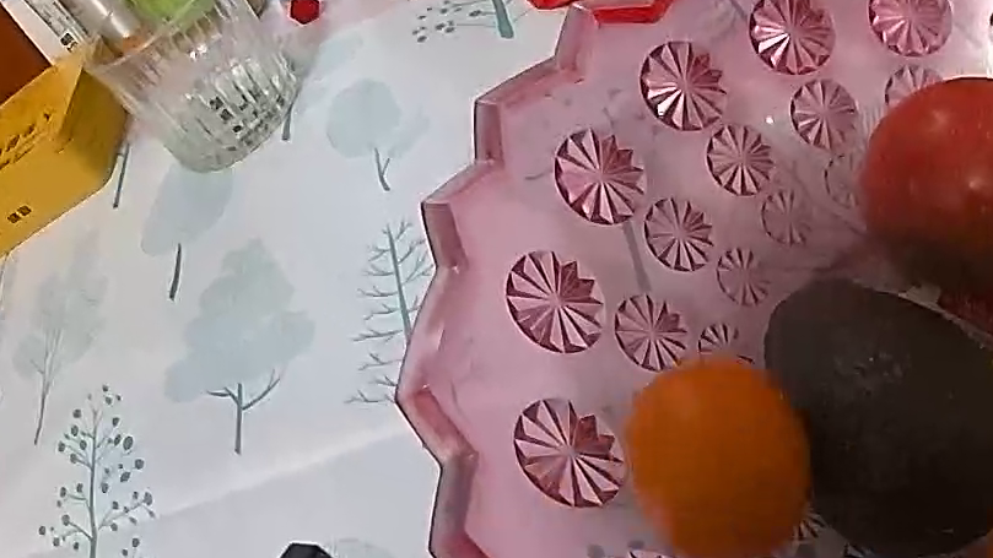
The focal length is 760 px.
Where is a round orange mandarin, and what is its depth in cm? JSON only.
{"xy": [718, 455], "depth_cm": 15.5}
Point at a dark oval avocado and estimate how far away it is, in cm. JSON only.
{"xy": [896, 416], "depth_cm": 15.6}
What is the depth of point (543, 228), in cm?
20.5
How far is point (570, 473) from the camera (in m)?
0.177
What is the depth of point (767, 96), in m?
0.233
